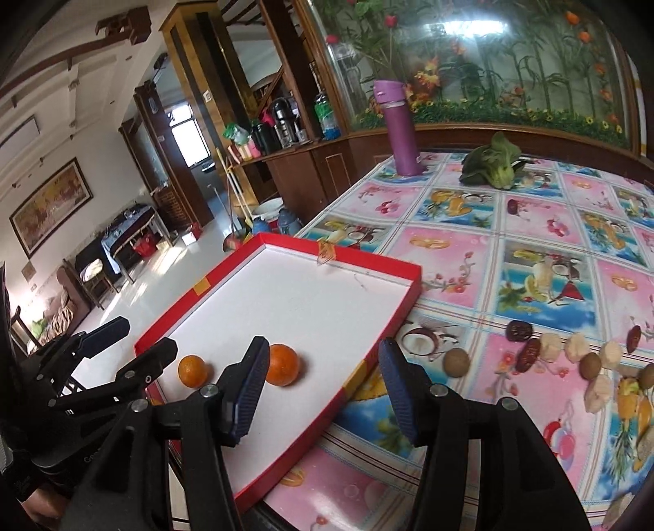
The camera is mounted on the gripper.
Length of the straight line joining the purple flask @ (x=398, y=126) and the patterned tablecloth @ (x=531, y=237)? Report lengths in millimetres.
roughly 347 mm
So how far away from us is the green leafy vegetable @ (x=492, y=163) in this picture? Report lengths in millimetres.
roughly 331 mm
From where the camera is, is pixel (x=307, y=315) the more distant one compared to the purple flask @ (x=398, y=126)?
no
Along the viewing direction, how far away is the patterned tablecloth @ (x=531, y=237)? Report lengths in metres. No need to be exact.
roughly 0.25 m
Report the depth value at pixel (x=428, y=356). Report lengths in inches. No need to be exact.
roughly 7 in
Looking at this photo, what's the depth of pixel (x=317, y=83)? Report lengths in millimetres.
roughly 1307 mm
